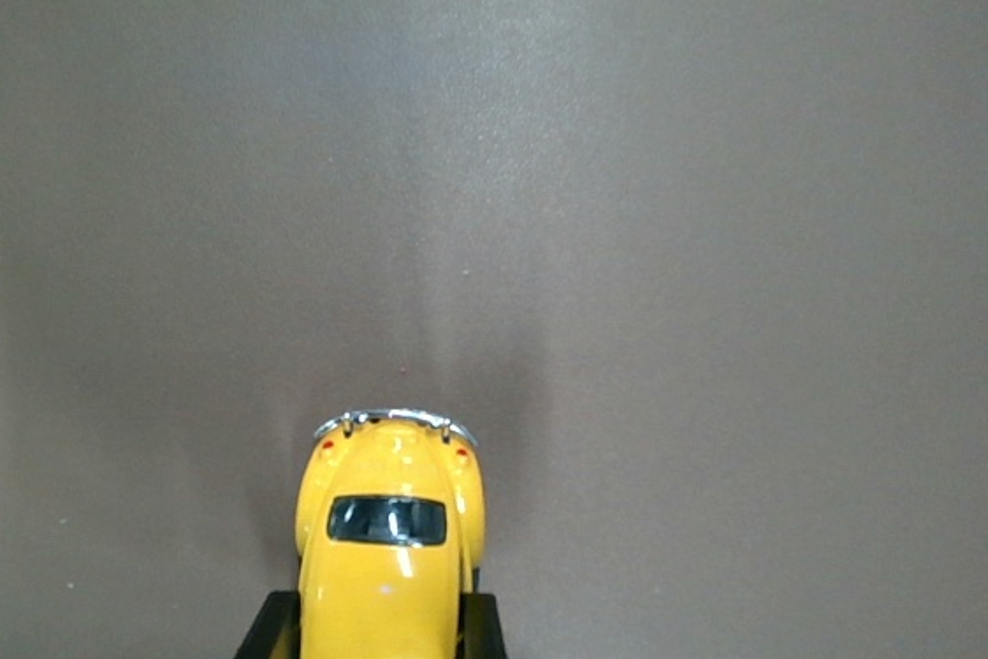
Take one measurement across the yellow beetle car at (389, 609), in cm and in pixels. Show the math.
True size ~ 3.5 cm
Endpoints: (301, 604), (457, 613)
Size in pixels = sqrt((457 - 301)**2 + (613 - 604)**2) = 156 px
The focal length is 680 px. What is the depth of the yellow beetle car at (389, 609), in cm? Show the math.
Distance from the camera = focal length * true size / size in pixels = 680 * 3.5 / 156 = 15.3 cm
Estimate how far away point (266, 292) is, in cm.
17.9
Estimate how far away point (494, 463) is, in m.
0.181
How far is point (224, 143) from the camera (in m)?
0.177
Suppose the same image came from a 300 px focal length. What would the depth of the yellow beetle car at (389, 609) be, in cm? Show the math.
Distance from the camera = focal length * true size / size in pixels = 300 * 3.5 / 156 = 6.7 cm
